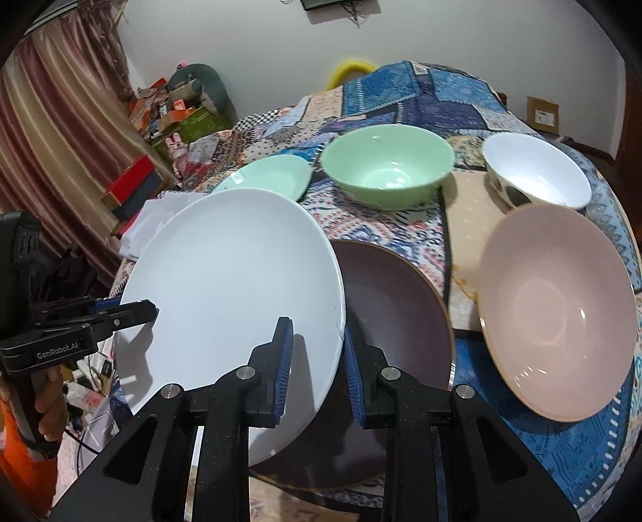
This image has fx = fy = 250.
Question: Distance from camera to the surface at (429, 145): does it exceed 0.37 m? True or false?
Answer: False.

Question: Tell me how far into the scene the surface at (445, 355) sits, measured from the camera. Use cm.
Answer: 13.0 cm.

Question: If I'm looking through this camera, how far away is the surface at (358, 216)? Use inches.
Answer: 9.6 in, roughly.

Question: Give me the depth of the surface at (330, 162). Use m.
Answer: Close to 0.258 m.

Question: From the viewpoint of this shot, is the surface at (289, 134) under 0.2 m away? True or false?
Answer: False.

